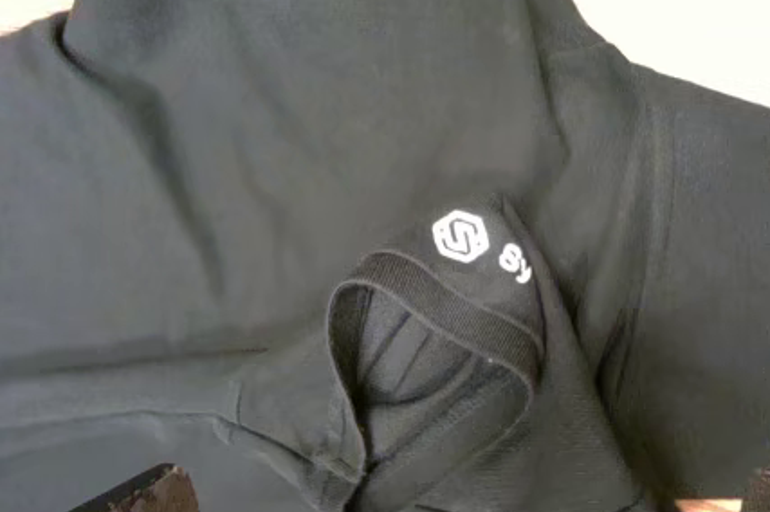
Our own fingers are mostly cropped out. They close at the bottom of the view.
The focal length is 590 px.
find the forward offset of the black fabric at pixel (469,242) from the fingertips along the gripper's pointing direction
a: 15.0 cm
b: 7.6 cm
a
